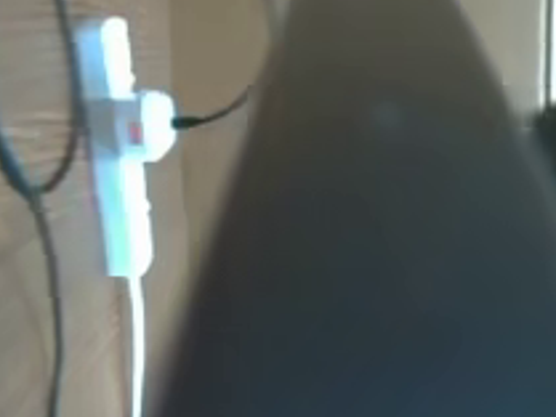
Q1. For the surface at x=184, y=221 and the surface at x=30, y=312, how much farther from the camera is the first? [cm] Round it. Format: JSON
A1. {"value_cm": 50}

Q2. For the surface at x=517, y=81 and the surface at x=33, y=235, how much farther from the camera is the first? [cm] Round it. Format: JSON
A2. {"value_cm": 46}

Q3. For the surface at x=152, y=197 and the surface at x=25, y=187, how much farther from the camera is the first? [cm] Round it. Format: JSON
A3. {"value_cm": 35}

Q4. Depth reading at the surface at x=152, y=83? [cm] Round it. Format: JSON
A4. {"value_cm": 92}

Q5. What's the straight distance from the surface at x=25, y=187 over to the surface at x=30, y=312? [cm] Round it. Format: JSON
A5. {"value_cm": 8}

